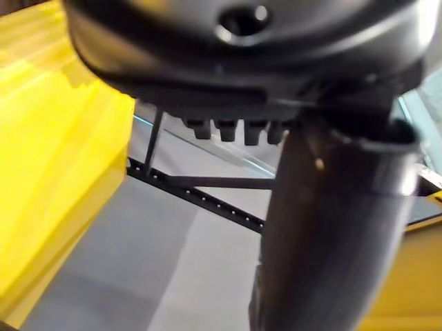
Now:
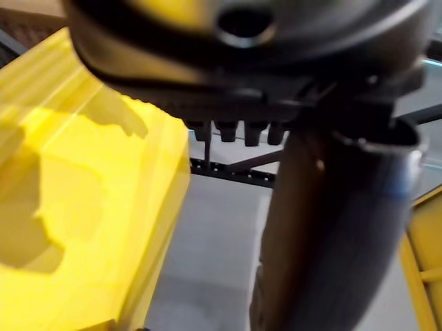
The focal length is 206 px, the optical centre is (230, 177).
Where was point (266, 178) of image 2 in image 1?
[203, 198]
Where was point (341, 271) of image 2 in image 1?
on the gripper
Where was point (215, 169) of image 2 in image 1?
[155, 177]
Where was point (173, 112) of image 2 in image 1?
on the gripper
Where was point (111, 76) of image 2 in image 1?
on the gripper
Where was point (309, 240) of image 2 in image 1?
on the gripper
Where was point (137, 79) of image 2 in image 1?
on the gripper
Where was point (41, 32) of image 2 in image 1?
out of view
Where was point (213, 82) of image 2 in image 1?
on the gripper
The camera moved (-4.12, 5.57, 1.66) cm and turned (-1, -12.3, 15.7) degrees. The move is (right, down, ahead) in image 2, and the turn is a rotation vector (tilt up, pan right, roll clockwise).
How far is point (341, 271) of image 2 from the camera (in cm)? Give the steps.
Match in image 1: it moves with the camera, so can't triangulate
Depth by eye ≈ 5.0 cm
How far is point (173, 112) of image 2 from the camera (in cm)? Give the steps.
Match in image 1: it moves with the camera, so can't triangulate
Depth by eye ≈ 6.4 cm
